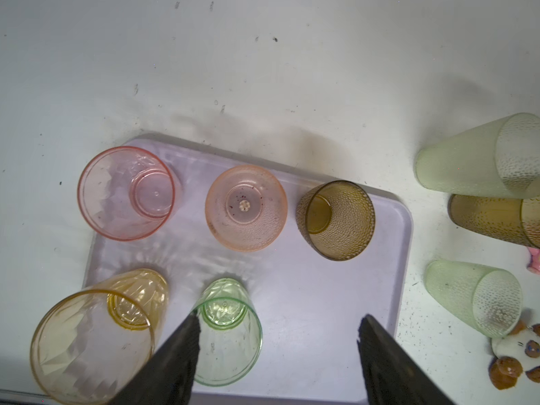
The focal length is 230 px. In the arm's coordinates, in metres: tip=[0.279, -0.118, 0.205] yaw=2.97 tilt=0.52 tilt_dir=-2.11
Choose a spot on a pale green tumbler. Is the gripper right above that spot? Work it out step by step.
Pale green tumbler: pixel (478, 291)
Going straight down, the gripper lands at: (243, 242)
Offset right in the image: about 0.253 m
Offset up in the image: about -0.049 m
Image right, in the arm's axes = (cos(yaw), sin(yaw)) = (cos(2.97), sin(2.97)) = (-0.985, 0.171)
Image up, in the arm's axes = (-sin(yaw), cos(yaw)) = (-0.171, -0.985)
Move = offset right * image right + offset up * image up = 0.253 * (-0.985, 0.171) + (-0.049) * (-0.171, -0.985) = (-0.241, 0.092) m
New position = tip + move = (0.279, -0.118) + (-0.241, 0.092) = (0.038, -0.026) m
Distance to move = sqrt((-0.241)^2 + 0.092^2) = 0.258 m
Lined up (within 0.02 m)? 0.258 >= 0.02, so no
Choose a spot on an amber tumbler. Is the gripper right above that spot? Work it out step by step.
Amber tumbler: pixel (532, 222)
Going straight down, the gripper lands at: (243, 242)
Offset right in the image: about 0.354 m
Offset up in the image: about 0.021 m
Image right, in the arm's axes = (cos(yaw), sin(yaw)) = (cos(2.97), sin(2.97)) = (-0.985, 0.171)
Image up, in the arm's axes = (-sin(yaw), cos(yaw)) = (-0.171, -0.985)
Move = offset right * image right + offset up * image up = 0.354 * (-0.985, 0.171) + 0.021 * (-0.171, -0.985) = (-0.352, 0.040) m
New position = tip + move = (0.279, -0.118) + (-0.352, 0.040) = (-0.073, -0.078) m
Distance to move = sqrt((-0.352)^2 + 0.040^2) = 0.354 m
Lined up (within 0.02 m)? 0.354 >= 0.02, so no
